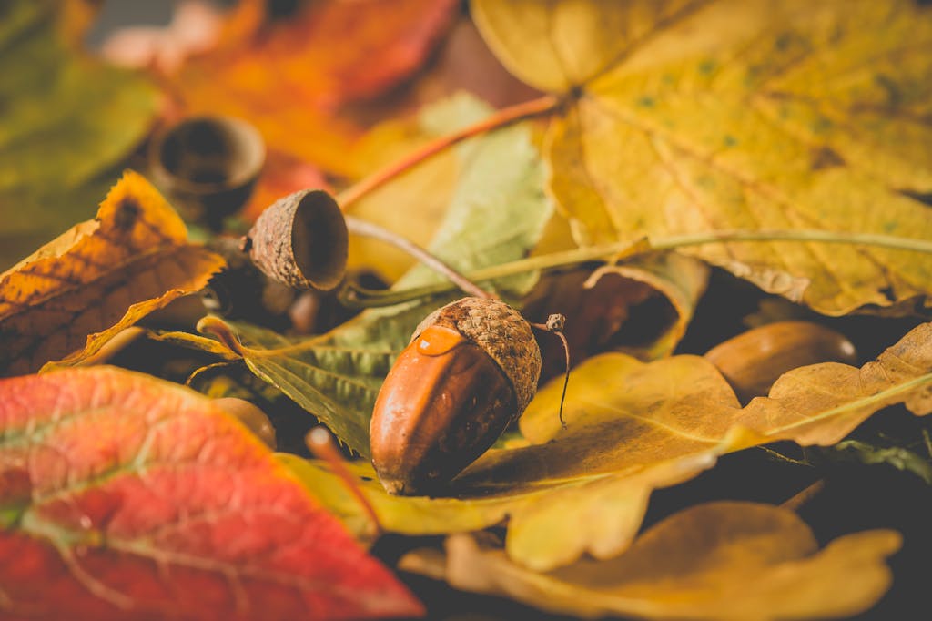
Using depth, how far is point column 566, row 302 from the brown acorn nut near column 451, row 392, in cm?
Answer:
4.3 centimetres
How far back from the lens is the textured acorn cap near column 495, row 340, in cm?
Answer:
12.3 centimetres
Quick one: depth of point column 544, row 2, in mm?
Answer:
173 millimetres
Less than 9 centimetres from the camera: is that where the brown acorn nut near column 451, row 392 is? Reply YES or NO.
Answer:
NO
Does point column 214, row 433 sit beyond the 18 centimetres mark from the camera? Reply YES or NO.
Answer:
NO
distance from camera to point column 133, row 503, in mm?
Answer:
104 millimetres
